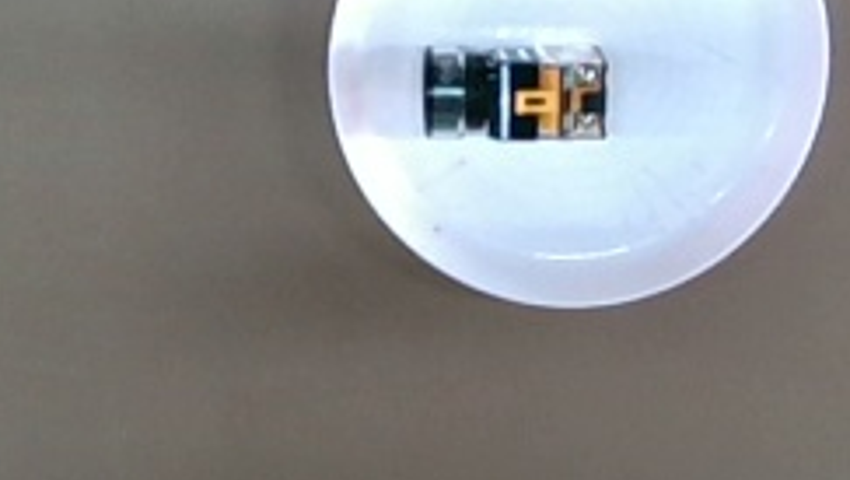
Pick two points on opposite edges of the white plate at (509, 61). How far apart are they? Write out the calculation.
Real size ≈ 18.4 cm
Endpoints: (330, 61), (827, 61)
Apparent size = 827 - 330 = 497 px
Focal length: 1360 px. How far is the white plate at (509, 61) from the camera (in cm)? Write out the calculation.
Distance = focal length * real size / apparent size = 1360 * 18.4 / 497 = 50.4 cm
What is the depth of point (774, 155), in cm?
51.3
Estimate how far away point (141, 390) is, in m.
0.545
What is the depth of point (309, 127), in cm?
51.9
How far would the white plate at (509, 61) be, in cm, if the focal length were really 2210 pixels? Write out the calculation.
Distance = focal length * real size / apparent size = 2210 * 18.4 / 497 = 81.8 cm
